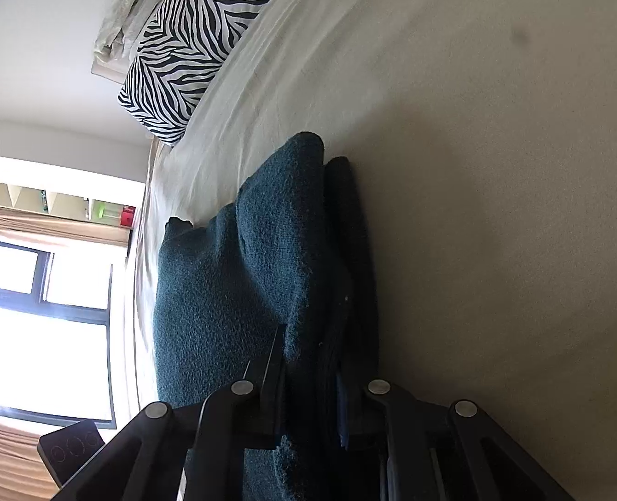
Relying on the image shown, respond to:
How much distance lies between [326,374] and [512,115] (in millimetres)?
126

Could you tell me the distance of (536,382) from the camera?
0.067 meters

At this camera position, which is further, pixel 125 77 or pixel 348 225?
pixel 125 77

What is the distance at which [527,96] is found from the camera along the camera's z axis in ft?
0.257

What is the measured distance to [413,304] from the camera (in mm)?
115

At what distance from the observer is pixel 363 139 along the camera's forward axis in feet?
0.502

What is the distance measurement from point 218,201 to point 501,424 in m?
0.326

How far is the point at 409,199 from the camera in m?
0.125

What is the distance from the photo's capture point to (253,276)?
0.155 m

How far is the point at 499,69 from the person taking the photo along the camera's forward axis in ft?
0.287

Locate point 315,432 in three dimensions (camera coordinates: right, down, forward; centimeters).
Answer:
(0.2, 6.5, 8.6)

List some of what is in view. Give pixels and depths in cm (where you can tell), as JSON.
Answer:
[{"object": "teal garment", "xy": [273, 249], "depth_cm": 13.8}, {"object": "zebra-print pillow", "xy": [181, 55], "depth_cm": 52.8}, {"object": "bright window", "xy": [43, 323]}]

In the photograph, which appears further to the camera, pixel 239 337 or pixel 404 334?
pixel 239 337

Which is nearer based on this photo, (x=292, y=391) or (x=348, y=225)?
(x=292, y=391)

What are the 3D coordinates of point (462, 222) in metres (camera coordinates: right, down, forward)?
(0.062, -0.012, 0.102)

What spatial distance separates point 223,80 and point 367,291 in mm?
513

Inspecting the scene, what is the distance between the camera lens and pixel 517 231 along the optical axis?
0.083m

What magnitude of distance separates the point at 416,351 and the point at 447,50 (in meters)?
0.152
